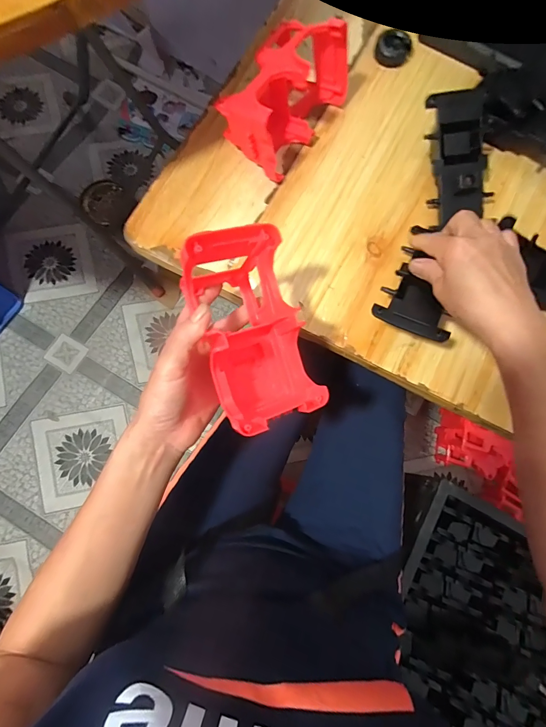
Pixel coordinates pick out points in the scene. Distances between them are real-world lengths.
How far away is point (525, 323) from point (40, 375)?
1009 millimetres

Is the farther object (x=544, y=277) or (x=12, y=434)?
(x=12, y=434)

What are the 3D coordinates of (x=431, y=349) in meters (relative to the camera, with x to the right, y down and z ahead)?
(0.171, -0.015, 0.376)

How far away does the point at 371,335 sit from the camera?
0.377 meters

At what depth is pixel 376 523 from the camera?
41.9 centimetres

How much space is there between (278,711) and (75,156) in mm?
1354

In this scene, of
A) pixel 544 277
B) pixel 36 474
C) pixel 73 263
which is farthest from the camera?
pixel 73 263

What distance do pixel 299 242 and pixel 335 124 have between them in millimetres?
168

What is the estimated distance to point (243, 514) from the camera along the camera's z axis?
16.23 inches

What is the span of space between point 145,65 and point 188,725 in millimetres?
1483

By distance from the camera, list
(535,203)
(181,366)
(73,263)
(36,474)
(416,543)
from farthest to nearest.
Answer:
(73,263) → (36,474) → (416,543) → (535,203) → (181,366)

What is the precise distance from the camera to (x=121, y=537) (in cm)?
29.3

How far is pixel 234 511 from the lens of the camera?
0.407 metres

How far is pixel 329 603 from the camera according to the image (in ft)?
1.069

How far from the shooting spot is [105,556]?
11.30 inches

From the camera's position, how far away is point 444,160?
1.281 ft

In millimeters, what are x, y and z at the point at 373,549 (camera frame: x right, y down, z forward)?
(119, 220, 412)

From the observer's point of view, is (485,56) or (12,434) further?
(12,434)

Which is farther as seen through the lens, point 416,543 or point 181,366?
point 416,543

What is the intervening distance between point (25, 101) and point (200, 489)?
1370 millimetres

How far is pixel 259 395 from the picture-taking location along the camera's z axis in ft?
1.069

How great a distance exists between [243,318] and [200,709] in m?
0.280

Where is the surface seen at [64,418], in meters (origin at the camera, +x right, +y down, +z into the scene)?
(-0.519, 0.138, 0.873)
